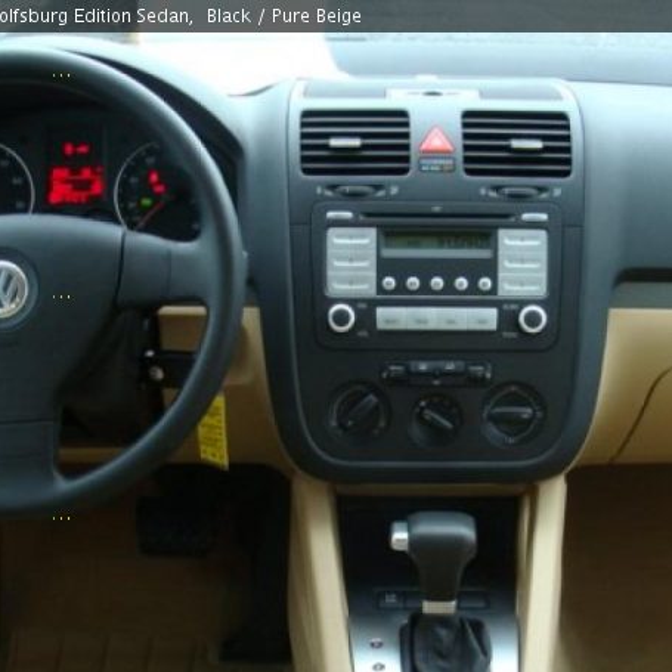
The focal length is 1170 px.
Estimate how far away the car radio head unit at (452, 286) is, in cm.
131.4
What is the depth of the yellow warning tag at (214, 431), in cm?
130.7
